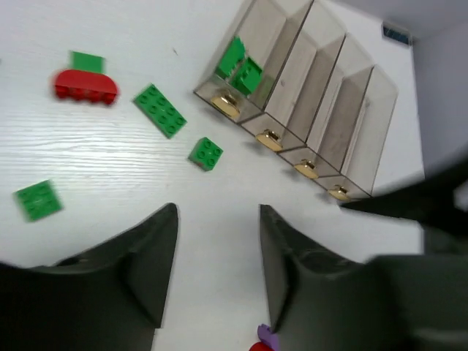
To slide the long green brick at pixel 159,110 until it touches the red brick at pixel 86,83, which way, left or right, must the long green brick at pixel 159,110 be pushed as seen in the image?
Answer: left
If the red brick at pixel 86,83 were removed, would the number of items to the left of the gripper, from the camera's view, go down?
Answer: yes
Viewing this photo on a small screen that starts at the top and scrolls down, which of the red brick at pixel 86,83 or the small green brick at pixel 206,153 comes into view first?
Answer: the red brick
